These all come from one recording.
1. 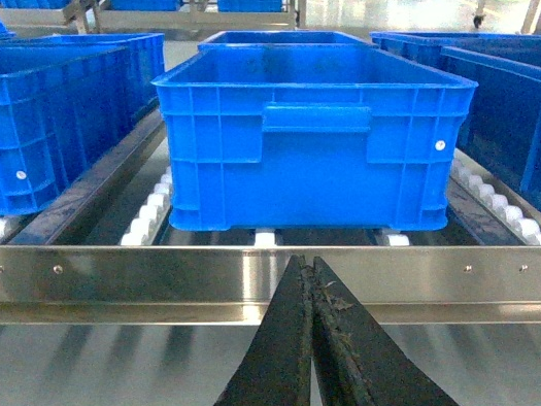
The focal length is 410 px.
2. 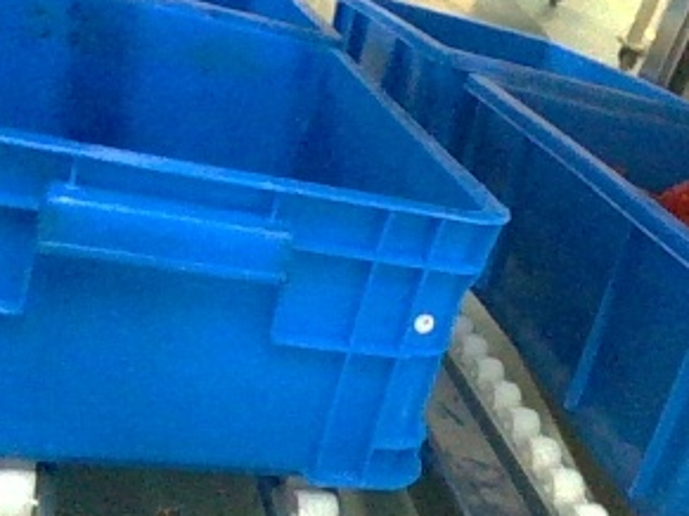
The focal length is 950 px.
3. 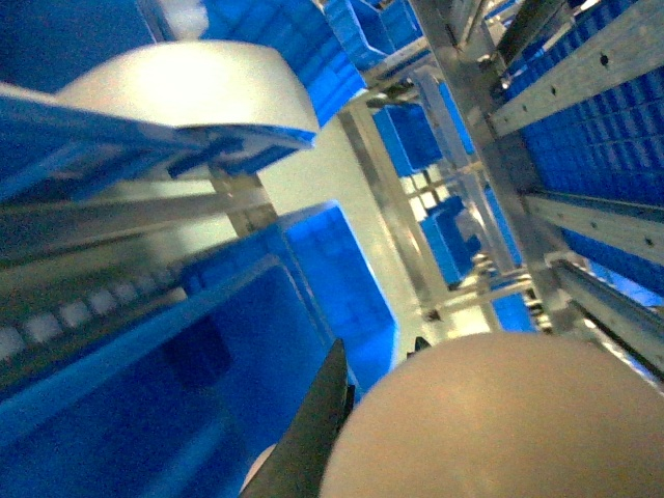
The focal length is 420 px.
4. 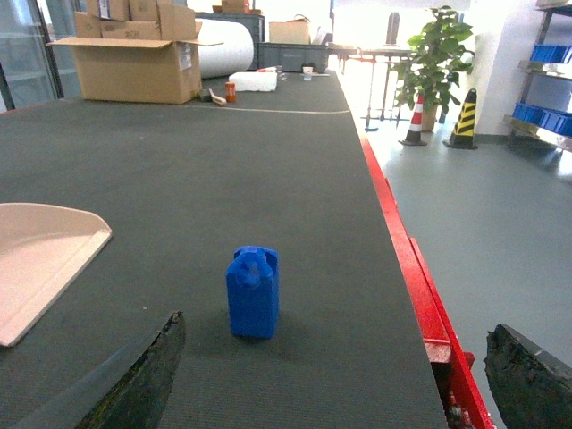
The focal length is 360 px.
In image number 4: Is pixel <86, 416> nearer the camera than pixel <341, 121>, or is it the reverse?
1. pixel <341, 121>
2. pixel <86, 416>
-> 2. pixel <86, 416>
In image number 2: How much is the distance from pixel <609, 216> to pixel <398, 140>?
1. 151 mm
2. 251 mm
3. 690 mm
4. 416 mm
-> 1. 151 mm
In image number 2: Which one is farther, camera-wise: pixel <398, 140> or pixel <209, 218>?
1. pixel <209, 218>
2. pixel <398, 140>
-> 2. pixel <398, 140>
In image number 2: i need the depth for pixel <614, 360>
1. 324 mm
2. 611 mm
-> 2. 611 mm
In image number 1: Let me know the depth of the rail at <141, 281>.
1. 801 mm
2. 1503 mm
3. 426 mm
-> 3. 426 mm
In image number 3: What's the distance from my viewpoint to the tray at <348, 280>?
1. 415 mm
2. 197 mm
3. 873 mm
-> 3. 873 mm
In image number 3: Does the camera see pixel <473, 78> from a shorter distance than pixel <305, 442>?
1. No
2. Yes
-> 1. No
